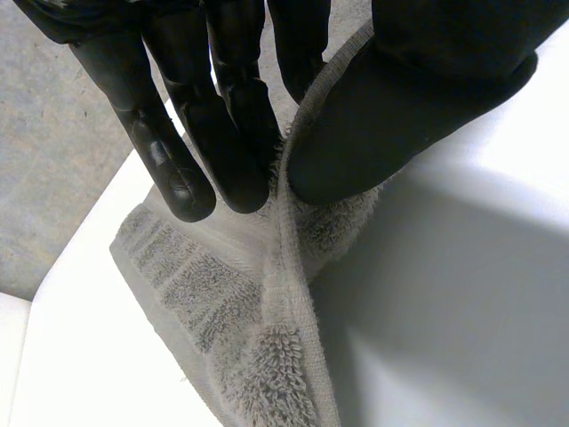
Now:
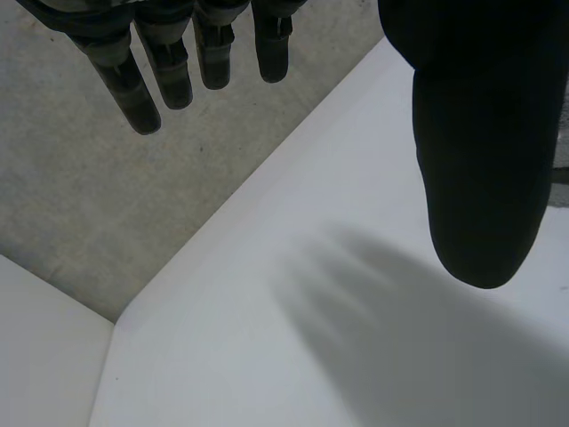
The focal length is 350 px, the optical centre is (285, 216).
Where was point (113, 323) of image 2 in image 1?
[30, 301]
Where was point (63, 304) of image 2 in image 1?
out of view
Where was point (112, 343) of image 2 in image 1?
[31, 317]
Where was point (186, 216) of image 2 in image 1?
[85, 183]
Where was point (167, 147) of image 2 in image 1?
[47, 115]
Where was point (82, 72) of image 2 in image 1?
out of view
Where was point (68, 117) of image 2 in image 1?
out of view
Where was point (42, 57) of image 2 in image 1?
out of view
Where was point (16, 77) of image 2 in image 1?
out of view
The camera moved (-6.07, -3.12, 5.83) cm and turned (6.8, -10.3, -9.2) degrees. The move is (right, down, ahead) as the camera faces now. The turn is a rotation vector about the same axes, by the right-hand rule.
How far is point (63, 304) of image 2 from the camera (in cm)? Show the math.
In image 1: out of view, so can't triangulate
Estimated depth ≈ 59.6 cm
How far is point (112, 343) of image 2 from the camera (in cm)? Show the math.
In image 1: (31, 317)
Lens distortion: small
With the camera's turn undone = (31, 317) rotated by (-6.8, 10.3, 9.2) degrees = (96, 315)
Parallax in y = 315 - 343 = -28 px
Pixels from centre = 315 - 216 = 99 px
Depth = (focal length * move down - pixels from centre * move ahead) / parallax = (350 * (-3.12) - 99 * 5.83) / (-28) = (-1092 - 577.17) / (-28) = -1669.17 / (-28) = 59.6 cm
